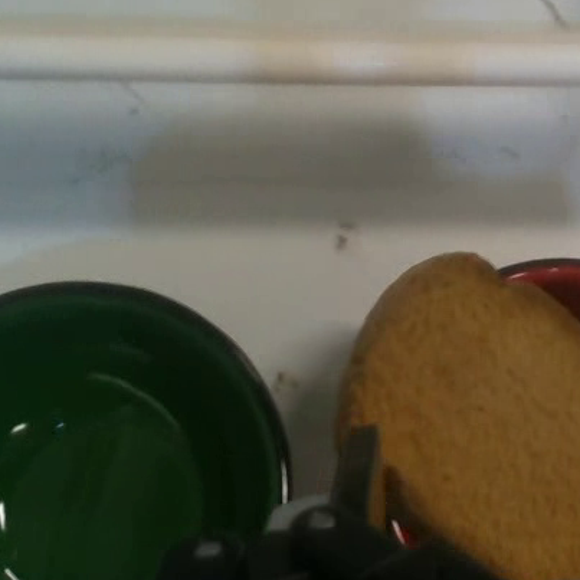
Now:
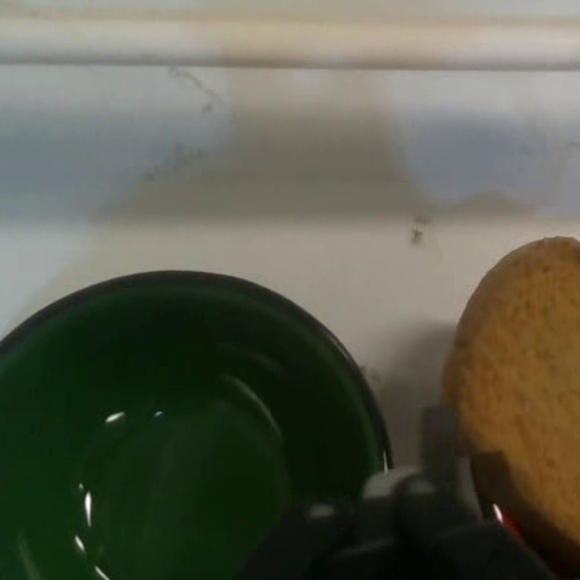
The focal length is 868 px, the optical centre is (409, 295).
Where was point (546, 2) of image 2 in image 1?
[482, 4]
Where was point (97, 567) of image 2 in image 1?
[7, 570]
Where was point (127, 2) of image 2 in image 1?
[56, 3]
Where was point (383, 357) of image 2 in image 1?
[303, 363]
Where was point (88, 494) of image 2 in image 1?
[1, 501]
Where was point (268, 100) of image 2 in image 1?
[195, 103]
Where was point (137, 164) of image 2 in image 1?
[60, 169]
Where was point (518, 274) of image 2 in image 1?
[417, 289]
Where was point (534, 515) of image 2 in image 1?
[428, 530]
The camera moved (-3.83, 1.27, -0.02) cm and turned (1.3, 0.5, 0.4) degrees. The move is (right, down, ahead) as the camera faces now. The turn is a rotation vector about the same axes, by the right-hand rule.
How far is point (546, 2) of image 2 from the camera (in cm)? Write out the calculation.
Same point in image 1: (482, 4)
Lens distortion: small
Without the rotation = (482, 4) rotated by (-1.3, -0.5, -0.4) degrees = (472, 25)
Parallax in x = 472 - 546 = -74 px
Pixels from centre = 472 - 409 = 63 px
Depth = (focal length × move right - pixels from centre × move ahead) / parallax = (868 × (-3.83) - 63 × (-0.02)) / (-74) = (-3324.44 - (-1.26)) / (-74) = -3323.18 / (-74) = 44.9 cm
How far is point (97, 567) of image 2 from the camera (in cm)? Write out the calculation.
Same point in image 1: (7, 570)
Lens distortion: small
Without the rotation = (7, 570) rotated by (-1.3, -0.5, -0.4) degrees = (-3, 596)
Parallax in x = -3 - 97 = -100 px
Pixels from centre = -3 - 409 = -412 px
Depth = (focal length × move right - pixels from centre × move ahead) / parallax = (868 × (-3.83) - (-412) × (-0.02)) / (-100) = (-3324.44 - 8.24) / (-100) = -3332.68 / (-100) = 33.3 cm
